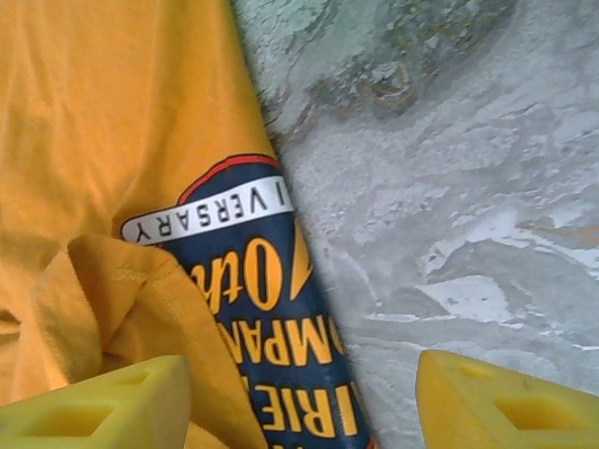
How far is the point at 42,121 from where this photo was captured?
0.949 feet

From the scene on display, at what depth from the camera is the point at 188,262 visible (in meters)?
0.246

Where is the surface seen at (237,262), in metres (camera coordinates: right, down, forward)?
(-0.032, 0.019, 0.226)

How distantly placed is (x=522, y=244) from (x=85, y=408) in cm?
16.4

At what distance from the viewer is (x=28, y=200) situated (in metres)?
0.278

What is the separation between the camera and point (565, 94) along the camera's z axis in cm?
16.6

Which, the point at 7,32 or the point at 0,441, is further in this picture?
the point at 7,32

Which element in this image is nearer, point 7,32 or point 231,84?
point 231,84

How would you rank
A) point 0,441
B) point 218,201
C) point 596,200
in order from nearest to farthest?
point 0,441, point 596,200, point 218,201

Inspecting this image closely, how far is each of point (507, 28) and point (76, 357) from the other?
22.9cm

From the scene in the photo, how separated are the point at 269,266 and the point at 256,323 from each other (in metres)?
0.032

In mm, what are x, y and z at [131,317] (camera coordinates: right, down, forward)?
(-87, 48, 229)

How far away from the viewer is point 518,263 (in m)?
0.178

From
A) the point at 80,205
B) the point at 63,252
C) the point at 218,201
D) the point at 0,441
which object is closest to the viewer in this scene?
the point at 0,441

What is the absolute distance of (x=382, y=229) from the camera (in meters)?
0.201

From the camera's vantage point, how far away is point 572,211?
0.553ft

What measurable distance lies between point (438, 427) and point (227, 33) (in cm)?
20.2

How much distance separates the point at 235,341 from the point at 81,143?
15.8 cm

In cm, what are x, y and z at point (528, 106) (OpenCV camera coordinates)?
(9.1, -4.7, 17.1)

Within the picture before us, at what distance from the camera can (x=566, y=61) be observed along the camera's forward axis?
0.164 m

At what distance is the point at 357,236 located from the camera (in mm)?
206

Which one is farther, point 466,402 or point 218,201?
point 218,201
